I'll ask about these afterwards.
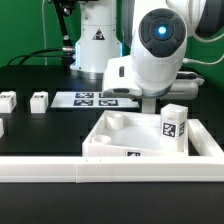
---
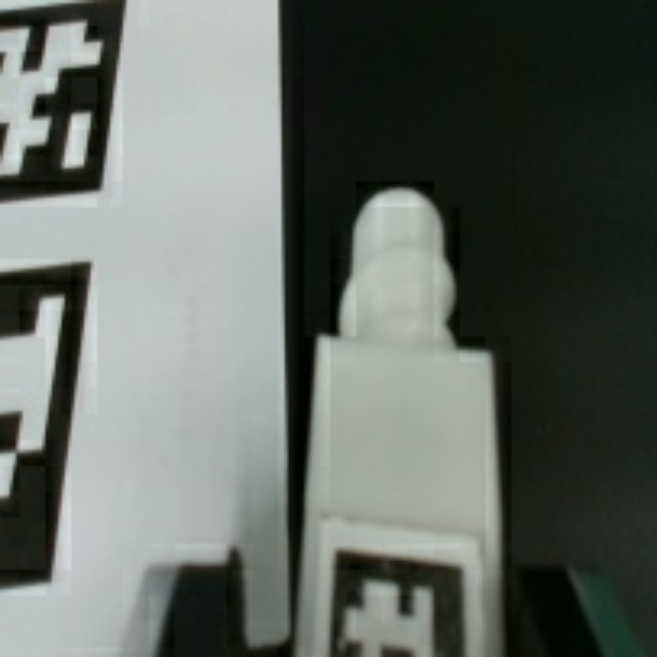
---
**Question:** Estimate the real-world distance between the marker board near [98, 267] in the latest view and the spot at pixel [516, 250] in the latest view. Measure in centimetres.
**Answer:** approx. 11.0 centimetres

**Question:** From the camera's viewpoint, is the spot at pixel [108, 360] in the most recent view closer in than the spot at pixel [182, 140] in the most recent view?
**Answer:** yes

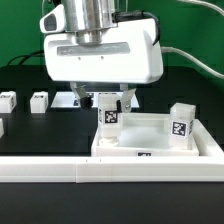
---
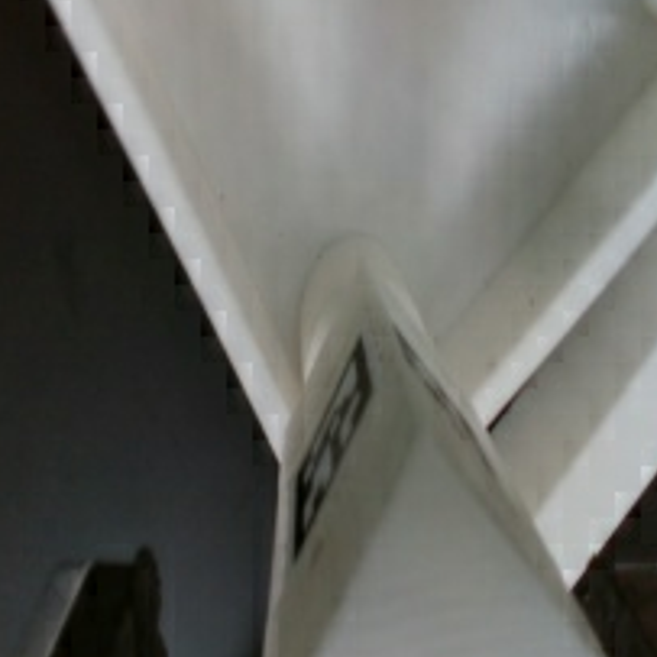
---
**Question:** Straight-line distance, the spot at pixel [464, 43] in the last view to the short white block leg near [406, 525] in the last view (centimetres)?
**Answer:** approx. 11.1 centimetres

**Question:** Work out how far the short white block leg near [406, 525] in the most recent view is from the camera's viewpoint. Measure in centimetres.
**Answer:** approx. 5.5 centimetres

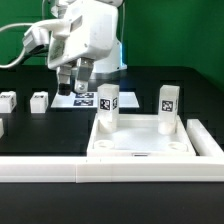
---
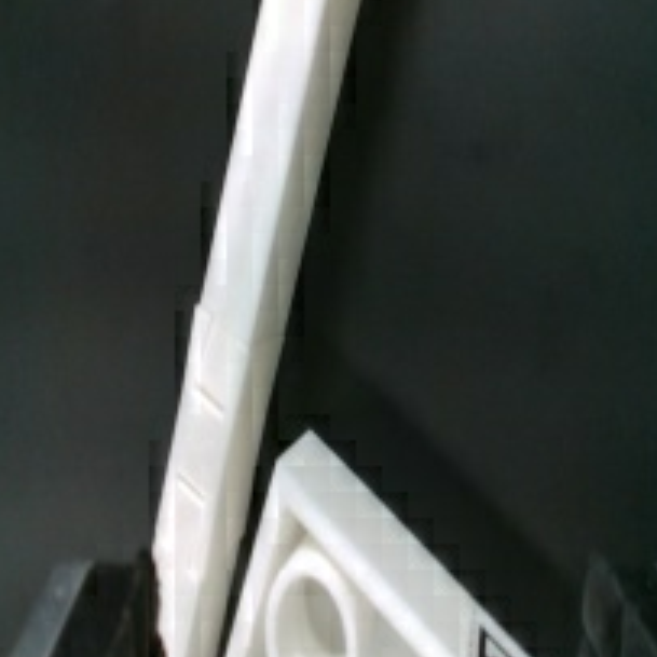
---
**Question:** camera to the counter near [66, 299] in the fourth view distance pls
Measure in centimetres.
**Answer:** approx. 14.6 centimetres

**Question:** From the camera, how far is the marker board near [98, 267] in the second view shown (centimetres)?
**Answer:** approx. 13.6 centimetres

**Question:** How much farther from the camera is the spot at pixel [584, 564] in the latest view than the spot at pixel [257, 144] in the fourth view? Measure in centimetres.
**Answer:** 2.7 centimetres

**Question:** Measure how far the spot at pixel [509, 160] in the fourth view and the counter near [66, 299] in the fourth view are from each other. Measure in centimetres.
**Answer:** approx. 13.1 centimetres

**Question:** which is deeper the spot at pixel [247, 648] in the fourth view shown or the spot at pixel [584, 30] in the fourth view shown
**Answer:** the spot at pixel [247, 648] in the fourth view shown

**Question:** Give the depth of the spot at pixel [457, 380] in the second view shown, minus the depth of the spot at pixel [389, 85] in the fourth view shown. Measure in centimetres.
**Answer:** -5.7 centimetres

